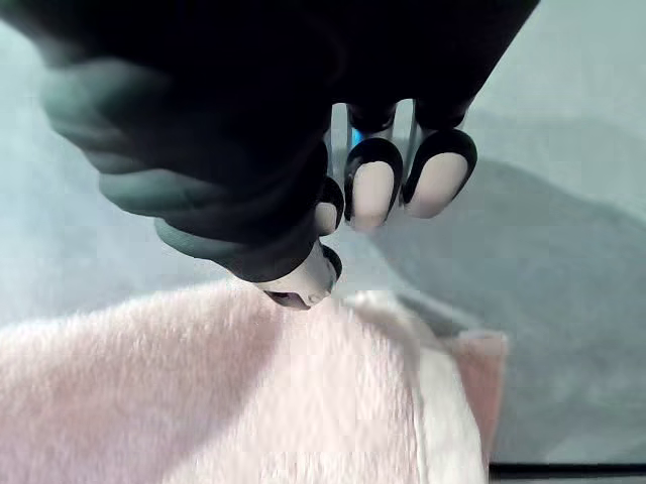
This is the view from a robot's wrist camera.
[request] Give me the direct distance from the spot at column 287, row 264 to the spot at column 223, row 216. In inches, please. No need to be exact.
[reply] 1 in
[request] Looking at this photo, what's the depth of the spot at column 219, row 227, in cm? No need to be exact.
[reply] 6 cm
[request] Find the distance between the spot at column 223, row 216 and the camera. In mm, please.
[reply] 60 mm
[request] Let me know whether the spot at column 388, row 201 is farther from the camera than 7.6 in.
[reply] No
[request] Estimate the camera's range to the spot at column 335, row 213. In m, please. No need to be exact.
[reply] 0.10 m
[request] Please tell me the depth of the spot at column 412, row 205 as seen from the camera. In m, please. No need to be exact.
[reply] 0.11 m
